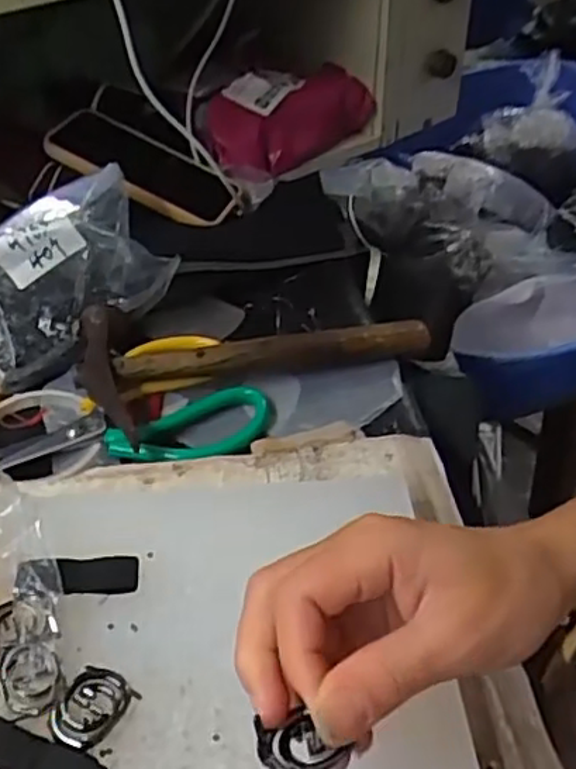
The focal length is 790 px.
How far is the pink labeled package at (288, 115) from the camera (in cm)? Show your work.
Edges: (216, 159), (358, 79)
Real size parallel to the image plane ~ 15.2 cm
Size in pixels = sqrt((358 - 216)**2 + (159 - 79)**2) = 163 px
Distance = focal length * real size / size in pixels = 790 * 15.2 / 163 = 73.7 cm
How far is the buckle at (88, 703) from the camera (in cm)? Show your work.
Edges: (119, 673), (59, 742)
Real size parallel to the image plane ~ 3.7 cm
Size in pixels = sqrt((119 - 59)**2 + (742 - 673)**2) = 91 px
Distance = focal length * real size / size in pixels = 790 * 3.7 / 91 = 32.1 cm
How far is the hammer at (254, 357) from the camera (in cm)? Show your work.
Edges: (80, 335), (431, 353)
Real size parallel to the image plane ~ 23.2 cm
Size in pixels = sqrt((431 - 80)**2 + (353 - 335)**2) = 351 px
Distance = focal length * real size / size in pixels = 790 * 23.2 / 351 = 52.2 cm
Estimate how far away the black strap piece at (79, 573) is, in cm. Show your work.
Edges: (20, 565), (139, 565)
Real size parallel to the image plane ~ 5.5 cm
Size in pixels = 139 - 20 = 119 px
Distance = focal length * real size / size in pixels = 790 * 5.5 / 119 = 36.5 cm
